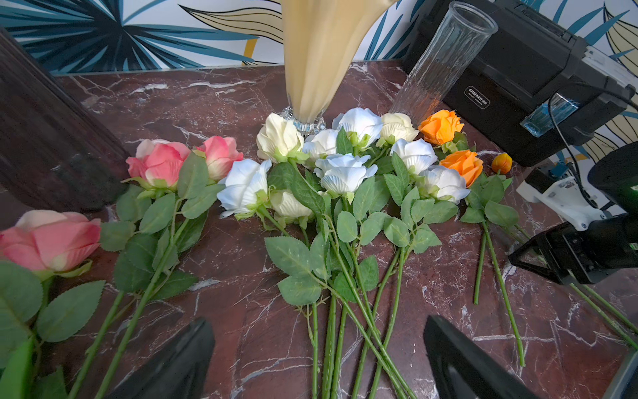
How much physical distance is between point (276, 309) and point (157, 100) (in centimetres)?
36.3

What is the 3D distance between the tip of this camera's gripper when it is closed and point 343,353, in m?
0.21

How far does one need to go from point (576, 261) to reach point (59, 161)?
58.7 centimetres

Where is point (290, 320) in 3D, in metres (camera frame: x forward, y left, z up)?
(0.264, 0.033, -0.135)

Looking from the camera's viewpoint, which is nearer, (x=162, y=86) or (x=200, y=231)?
(x=200, y=231)

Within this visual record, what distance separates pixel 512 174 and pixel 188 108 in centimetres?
67.9

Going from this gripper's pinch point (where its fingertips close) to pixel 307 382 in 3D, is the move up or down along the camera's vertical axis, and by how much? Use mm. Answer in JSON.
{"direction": "down", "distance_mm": 134}

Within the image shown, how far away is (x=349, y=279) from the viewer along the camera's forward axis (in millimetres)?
273

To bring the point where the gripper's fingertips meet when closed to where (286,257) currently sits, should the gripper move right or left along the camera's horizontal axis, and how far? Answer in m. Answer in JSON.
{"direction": "left", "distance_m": 0.038}

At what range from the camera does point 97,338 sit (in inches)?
8.23

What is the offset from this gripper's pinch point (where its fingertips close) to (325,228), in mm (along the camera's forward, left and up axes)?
(165, -8, 17)

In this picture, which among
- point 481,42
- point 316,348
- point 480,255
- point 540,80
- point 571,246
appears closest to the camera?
point 316,348

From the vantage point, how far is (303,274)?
26.1 centimetres

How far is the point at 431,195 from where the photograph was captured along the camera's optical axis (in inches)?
14.17

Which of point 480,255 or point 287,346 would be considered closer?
point 287,346

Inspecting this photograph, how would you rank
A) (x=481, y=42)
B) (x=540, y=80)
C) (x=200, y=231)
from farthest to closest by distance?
(x=540, y=80), (x=481, y=42), (x=200, y=231)

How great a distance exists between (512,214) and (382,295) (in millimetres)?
289

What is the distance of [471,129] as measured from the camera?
21.72 inches

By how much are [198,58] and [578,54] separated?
2.370 feet

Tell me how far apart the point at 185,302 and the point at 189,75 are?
369 mm

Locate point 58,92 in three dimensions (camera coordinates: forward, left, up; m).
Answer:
(0.197, 0.230, 0.088)

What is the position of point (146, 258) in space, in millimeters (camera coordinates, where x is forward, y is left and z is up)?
(242, 187, -60)

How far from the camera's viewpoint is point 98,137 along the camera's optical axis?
0.24 meters

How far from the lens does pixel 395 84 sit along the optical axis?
569 millimetres

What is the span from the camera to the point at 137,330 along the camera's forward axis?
229mm

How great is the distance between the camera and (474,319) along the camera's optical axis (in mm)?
319

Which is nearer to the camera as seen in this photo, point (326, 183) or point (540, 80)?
point (326, 183)
